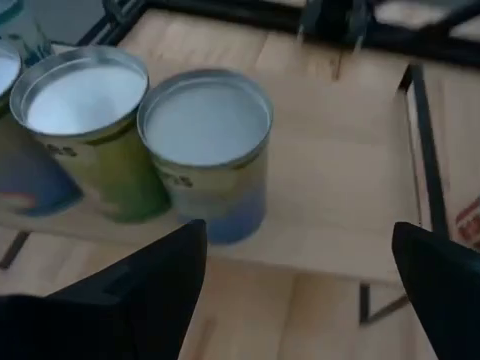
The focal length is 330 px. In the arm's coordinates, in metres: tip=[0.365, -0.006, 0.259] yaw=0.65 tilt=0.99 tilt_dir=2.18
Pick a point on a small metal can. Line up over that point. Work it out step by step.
Small metal can: pixel (205, 115)
Where the gripper would land: below the picture
Error right in the picture ≈ -0.047 m
Error up in the picture ≈ 0.080 m
Picture right, in the arm's axes = (cos(yaw), sin(yaw)) = (cos(0.65), sin(0.65)) = (0.796, 0.605)
Picture up, in the arm's axes = (-sin(yaw), cos(yaw)) = (-0.605, 0.796)
Move = error right × picture right + error up × picture up = -0.047 × (0.796, 0.605) + 0.080 × (-0.605, 0.796) = (-0.086, 0.035) m
Target = tip + move = (0.365, -0.006) + (-0.086, 0.035) = (0.279, 0.029) m
Distance to move = √((-0.086)² + 0.035²) = 0.093 m
Lined up already (within 0.02 m)? 0.093 ≥ 0.02, so no
